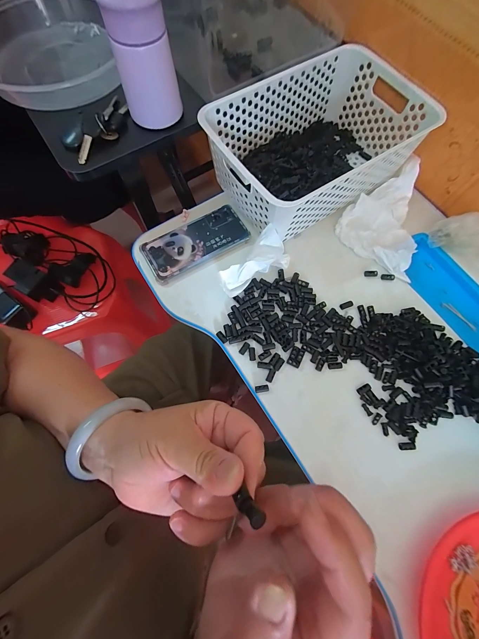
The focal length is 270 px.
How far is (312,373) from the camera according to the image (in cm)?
37.1

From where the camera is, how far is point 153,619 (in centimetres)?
18.9

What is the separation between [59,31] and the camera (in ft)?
1.484

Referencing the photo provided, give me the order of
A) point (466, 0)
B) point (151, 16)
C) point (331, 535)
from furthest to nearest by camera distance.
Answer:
point (466, 0) → point (151, 16) → point (331, 535)

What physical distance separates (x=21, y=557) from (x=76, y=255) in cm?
59.5

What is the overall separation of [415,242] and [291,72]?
1.111ft

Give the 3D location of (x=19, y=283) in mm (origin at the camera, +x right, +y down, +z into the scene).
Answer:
(-458, -75, 556)

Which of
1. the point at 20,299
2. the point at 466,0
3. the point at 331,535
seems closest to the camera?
the point at 331,535

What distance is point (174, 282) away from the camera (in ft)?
1.362

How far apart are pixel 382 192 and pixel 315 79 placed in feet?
0.733

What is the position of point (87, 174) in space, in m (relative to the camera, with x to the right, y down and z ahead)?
(-0.205, -0.195, 0.360)

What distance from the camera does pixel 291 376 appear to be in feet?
1.212

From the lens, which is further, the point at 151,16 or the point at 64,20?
the point at 64,20

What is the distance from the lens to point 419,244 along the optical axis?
456mm

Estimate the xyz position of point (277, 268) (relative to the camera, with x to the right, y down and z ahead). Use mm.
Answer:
(60, -79, 417)

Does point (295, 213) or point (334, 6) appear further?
point (334, 6)

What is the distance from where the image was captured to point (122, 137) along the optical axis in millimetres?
380

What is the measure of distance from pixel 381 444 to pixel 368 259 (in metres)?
0.273

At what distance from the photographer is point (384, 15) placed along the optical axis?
1.345 feet

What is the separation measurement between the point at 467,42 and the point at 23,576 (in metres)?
0.697

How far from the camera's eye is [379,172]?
426mm

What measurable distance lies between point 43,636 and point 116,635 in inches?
1.74
